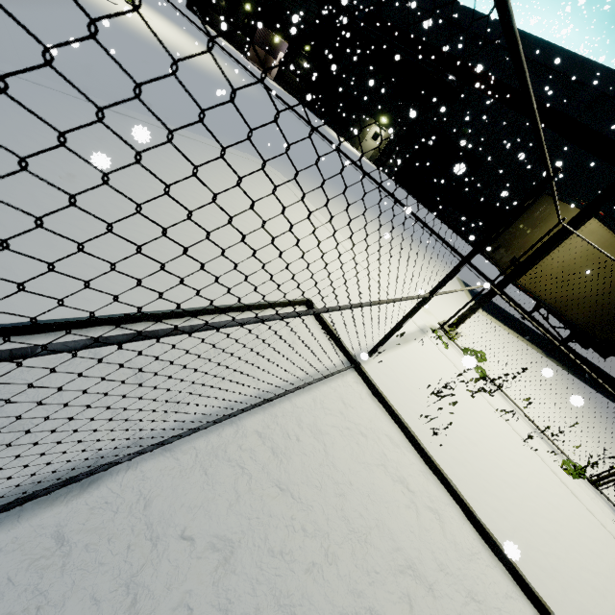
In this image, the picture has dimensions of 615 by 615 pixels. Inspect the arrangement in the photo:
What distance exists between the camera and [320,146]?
18438 millimetres

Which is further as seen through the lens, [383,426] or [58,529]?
[383,426]

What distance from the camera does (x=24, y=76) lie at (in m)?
4.86

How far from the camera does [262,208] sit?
6.29m

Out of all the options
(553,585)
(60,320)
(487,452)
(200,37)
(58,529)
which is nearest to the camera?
(58,529)

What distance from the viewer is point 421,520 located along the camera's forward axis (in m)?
3.10

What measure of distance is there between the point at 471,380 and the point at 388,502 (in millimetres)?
1907

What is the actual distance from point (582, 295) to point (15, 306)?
13319mm

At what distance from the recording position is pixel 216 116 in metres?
10.5

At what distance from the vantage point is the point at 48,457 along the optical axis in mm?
1932

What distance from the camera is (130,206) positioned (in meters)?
3.96

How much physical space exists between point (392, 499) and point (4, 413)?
3272 mm

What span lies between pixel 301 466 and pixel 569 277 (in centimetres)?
1091

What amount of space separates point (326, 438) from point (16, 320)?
2819mm

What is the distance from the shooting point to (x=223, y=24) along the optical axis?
7.96 metres

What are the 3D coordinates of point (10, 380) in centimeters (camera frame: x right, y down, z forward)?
(-205, 50, 212)

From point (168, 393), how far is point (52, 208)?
7.87ft

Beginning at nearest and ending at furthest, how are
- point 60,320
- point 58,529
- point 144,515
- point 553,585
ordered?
point 58,529
point 144,515
point 60,320
point 553,585

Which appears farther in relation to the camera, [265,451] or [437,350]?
[437,350]

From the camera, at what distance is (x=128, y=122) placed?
18.9ft

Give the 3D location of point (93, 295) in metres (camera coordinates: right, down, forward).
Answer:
(-1.92, -0.11, 2.77)

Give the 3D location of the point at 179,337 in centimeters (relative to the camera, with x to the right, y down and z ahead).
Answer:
(-130, 31, 311)

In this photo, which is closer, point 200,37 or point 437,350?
point 437,350
